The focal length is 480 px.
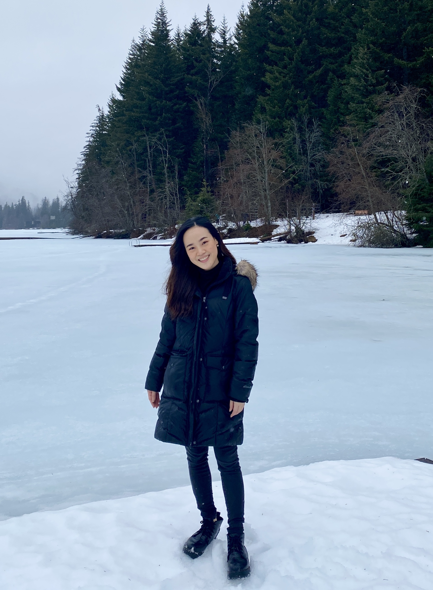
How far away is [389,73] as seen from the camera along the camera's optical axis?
28484 mm

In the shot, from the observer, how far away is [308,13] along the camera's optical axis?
112 ft

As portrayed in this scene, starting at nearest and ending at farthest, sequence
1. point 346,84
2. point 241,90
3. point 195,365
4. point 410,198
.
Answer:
point 195,365
point 410,198
point 346,84
point 241,90

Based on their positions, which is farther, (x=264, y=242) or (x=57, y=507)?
(x=264, y=242)

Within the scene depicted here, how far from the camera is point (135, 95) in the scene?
42.1m

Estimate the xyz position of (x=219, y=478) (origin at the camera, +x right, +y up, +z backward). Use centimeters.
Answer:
(2, -103, -268)

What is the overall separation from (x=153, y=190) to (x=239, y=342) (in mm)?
41251

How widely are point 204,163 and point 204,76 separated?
7.60 m

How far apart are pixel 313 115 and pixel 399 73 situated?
698 cm

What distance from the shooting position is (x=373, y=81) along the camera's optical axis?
2717cm

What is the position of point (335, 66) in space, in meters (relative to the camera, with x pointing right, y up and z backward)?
(8.33, 15.91, -33.12)

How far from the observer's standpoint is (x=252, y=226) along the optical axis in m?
29.9

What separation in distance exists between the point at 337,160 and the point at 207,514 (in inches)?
1026

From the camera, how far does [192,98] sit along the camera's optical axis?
132 feet

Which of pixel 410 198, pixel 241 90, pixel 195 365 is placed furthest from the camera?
pixel 241 90

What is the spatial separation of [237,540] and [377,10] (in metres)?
32.2

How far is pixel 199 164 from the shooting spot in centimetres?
4016

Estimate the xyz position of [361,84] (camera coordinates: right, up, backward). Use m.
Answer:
(8.35, 12.06, -27.27)

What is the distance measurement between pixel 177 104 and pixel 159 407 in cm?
4259

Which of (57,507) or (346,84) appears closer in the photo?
(57,507)

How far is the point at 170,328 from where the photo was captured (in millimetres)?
2045

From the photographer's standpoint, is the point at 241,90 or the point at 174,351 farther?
the point at 241,90

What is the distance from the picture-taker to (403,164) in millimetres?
20344
